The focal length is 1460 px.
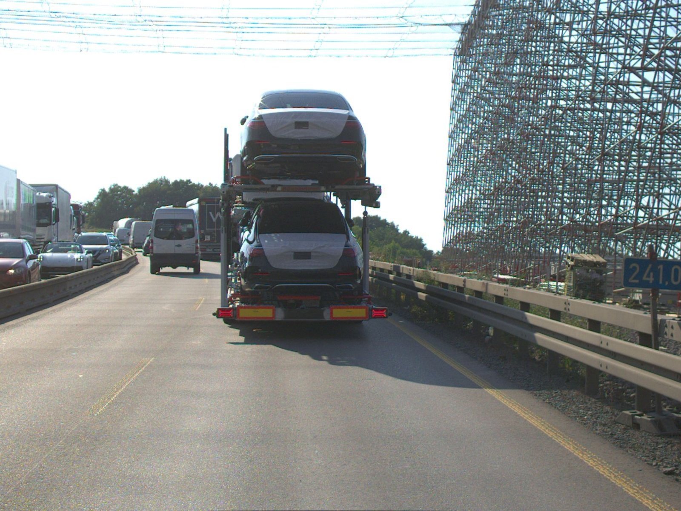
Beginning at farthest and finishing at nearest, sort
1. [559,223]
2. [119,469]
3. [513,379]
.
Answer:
[559,223], [513,379], [119,469]

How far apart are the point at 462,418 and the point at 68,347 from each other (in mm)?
8462

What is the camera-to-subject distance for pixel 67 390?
46.9ft

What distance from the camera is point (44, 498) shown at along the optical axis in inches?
331

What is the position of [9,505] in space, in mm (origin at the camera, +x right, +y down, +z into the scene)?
(-1853, 1393, 8148)

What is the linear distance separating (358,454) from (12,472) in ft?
7.92

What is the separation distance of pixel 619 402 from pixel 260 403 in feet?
11.0

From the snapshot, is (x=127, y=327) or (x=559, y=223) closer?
(x=127, y=327)

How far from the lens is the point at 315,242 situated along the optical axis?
2091cm

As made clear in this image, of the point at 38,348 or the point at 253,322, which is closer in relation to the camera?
the point at 38,348

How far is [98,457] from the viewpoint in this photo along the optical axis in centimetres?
997

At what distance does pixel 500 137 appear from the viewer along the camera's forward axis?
78.0 meters

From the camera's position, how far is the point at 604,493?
881cm

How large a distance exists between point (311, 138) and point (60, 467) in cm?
1179

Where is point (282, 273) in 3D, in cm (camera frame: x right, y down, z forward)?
(-82, 25, 2060)

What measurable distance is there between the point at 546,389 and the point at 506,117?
5926 centimetres

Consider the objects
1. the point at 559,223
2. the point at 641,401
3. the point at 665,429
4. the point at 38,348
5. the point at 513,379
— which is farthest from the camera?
the point at 559,223

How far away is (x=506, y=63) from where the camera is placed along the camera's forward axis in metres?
75.6

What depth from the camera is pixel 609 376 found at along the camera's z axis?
14335mm

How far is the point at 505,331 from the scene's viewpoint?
2028 cm

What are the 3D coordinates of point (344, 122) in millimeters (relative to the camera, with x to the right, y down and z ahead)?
(50, -1900, 20926)

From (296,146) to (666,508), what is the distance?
13128mm

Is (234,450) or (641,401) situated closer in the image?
(234,450)
